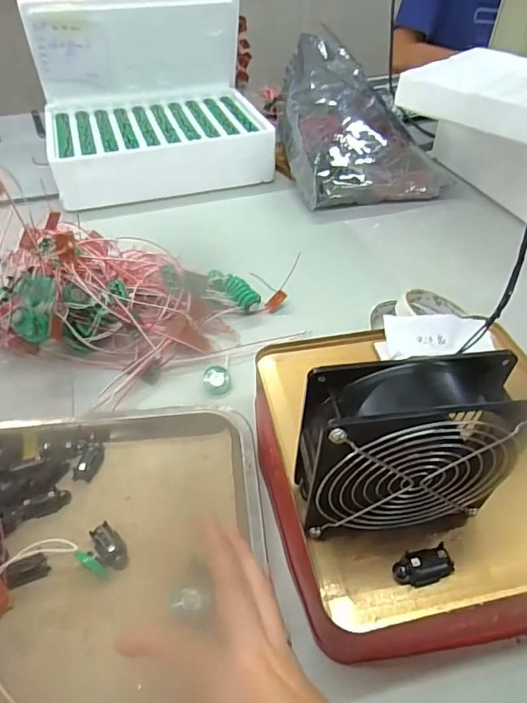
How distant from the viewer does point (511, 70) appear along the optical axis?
70.4cm

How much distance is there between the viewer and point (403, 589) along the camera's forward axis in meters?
0.28

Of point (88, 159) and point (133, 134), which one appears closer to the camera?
point (88, 159)

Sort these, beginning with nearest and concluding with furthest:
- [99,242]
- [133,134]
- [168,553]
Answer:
[168,553]
[99,242]
[133,134]

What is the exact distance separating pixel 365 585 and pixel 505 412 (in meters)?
0.13

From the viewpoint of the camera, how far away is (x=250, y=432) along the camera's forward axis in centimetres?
40.9

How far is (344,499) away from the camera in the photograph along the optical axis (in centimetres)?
29.0

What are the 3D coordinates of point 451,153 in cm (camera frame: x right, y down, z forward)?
(31.6, -33.2, 79.2)

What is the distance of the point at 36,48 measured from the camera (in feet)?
2.44

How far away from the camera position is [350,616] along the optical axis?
27.3 centimetres

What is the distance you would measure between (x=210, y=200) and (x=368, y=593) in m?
0.63

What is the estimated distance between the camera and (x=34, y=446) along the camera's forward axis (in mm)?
407

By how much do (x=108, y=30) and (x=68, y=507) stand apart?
750mm

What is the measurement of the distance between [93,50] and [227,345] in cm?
59.6

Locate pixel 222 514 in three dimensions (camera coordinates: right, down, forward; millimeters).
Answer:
(-32, 129, 372)

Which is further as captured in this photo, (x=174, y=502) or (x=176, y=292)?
(x=176, y=292)

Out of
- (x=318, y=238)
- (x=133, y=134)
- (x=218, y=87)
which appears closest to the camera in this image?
(x=318, y=238)

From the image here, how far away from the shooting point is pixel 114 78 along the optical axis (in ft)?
2.67

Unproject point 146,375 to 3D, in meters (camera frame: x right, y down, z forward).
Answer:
(-0.119, 0.024, 0.479)

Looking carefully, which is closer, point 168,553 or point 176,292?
point 168,553

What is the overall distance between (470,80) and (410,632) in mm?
709

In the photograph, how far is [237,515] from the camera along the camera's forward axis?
36.9 cm

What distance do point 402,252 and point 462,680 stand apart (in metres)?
0.49
